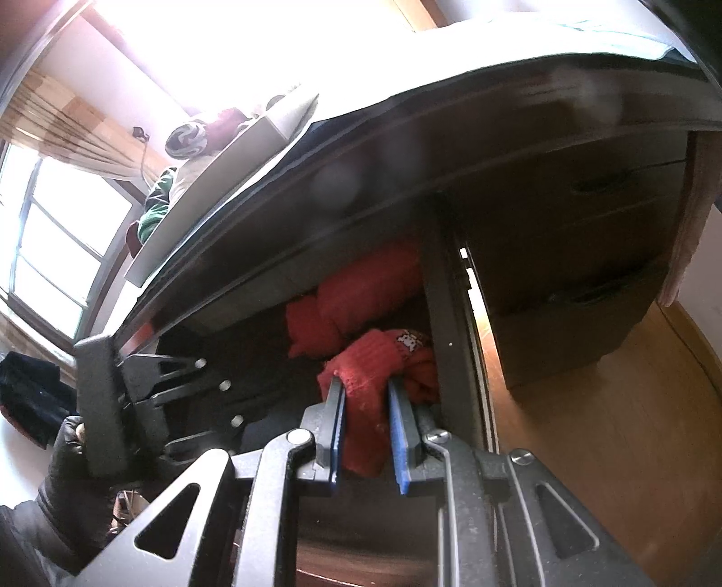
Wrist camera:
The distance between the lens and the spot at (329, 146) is 4.5 in.
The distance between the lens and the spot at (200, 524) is 1.6 in.
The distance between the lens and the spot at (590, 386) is 21.0 in.
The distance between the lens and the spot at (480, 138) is 4.5 in.
